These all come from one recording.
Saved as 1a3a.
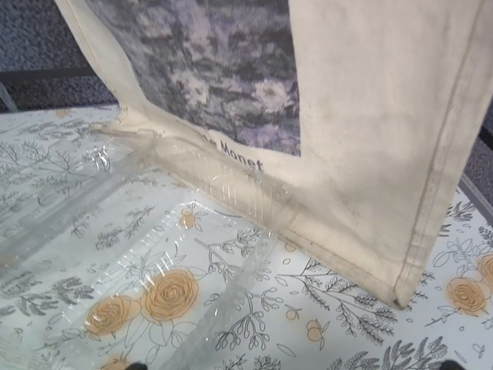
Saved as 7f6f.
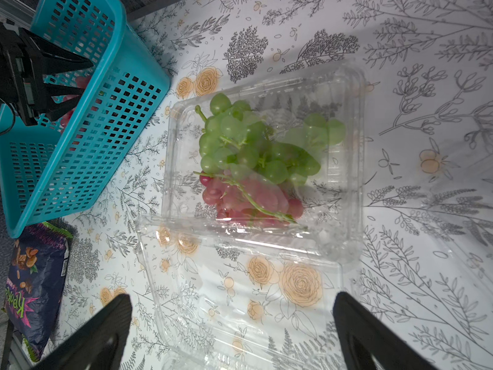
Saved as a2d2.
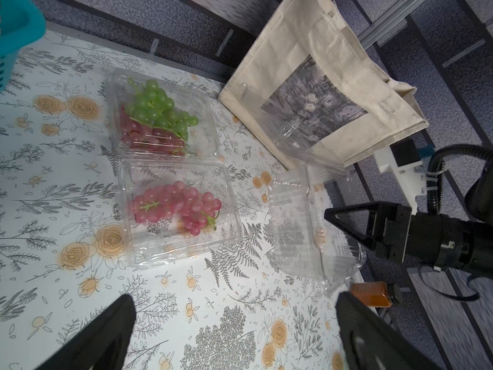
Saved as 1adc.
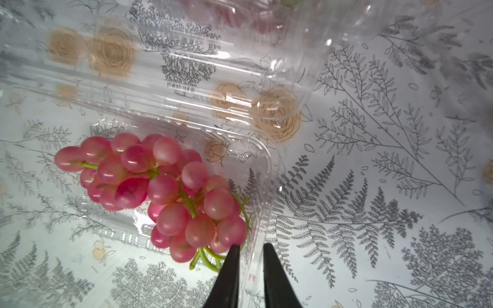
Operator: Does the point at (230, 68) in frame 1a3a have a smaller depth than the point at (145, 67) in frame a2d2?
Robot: Yes
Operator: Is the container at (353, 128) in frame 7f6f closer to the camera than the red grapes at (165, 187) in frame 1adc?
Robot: No
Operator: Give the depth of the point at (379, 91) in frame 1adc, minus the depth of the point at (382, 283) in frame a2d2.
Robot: -41.0 cm
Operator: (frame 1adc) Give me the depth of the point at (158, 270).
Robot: Roughly 15.3 cm
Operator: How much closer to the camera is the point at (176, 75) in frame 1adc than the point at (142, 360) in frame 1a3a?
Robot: 4.4 cm
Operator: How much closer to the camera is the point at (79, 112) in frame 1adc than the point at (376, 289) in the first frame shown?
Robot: 5.2 cm
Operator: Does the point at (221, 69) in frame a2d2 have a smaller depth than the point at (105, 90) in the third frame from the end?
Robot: No
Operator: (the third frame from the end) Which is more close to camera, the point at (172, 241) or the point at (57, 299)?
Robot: The point at (172, 241)
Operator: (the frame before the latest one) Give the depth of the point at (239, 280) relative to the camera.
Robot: Roughly 37.4 cm
